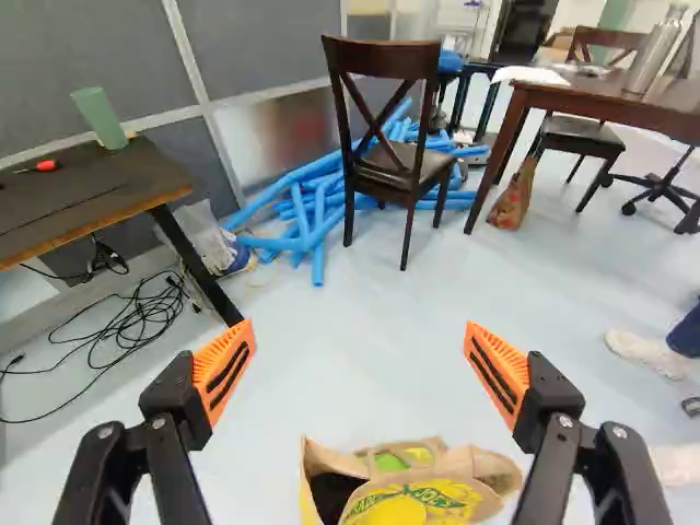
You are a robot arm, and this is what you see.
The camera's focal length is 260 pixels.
distance from camera to pixel [475, 139]: 2.24 metres
measured depth of the bag located at [421, 497]: 0.60 metres
distance camera to pixel [653, 113]: 0.77 metres
pixel [607, 231] distance from viewpoint: 1.57 metres
pixel [454, 125] distance to camera: 2.32 metres
camera depth of pixel [630, 253]: 1.44 metres
distance from the bag located at [421, 497] to pixel [653, 113]: 1.29 metres
